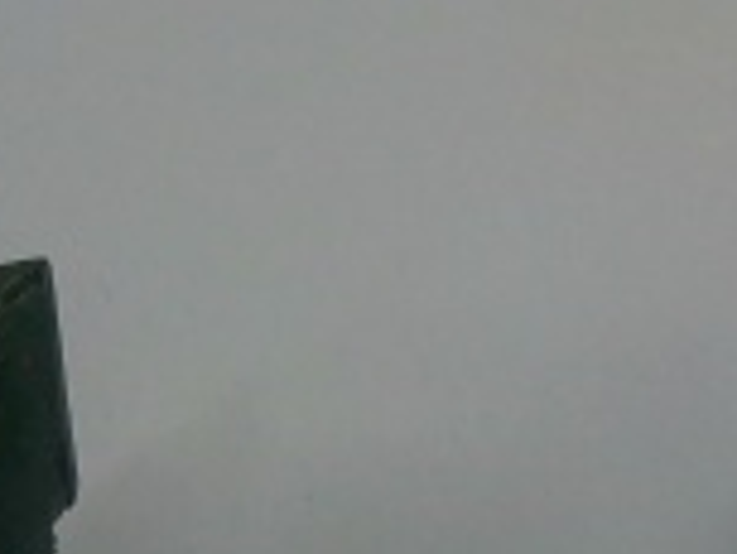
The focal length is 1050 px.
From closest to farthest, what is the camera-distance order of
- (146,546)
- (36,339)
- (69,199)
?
(36,339)
(146,546)
(69,199)

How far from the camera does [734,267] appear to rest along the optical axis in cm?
19.3

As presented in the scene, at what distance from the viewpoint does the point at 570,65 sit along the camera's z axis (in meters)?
0.237

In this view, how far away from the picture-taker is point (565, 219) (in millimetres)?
203

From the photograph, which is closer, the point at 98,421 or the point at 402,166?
the point at 98,421

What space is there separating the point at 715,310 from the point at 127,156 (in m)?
0.120

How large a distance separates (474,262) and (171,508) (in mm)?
71

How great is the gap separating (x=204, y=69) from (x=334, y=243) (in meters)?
0.061

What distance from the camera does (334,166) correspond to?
0.215 meters

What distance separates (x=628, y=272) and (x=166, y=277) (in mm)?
85

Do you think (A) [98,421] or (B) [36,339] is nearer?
(B) [36,339]

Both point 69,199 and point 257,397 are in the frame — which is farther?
point 69,199

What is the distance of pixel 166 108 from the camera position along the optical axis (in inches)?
8.95

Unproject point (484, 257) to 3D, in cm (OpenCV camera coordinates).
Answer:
(2.2, -0.4, 19.7)

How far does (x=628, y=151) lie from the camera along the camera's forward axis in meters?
0.217

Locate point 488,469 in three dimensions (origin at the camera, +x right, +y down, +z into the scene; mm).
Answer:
(20, 31, 166)

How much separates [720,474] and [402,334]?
59 millimetres

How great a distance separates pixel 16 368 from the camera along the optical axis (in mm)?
84

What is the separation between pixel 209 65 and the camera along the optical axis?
0.238 metres

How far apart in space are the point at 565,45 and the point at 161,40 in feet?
0.305

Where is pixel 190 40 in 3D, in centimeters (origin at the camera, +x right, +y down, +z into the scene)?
(-4.0, -5.4, 24.3)

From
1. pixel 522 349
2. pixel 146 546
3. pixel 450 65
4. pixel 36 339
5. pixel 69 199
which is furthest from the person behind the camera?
pixel 450 65

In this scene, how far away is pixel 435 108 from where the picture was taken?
0.227 metres
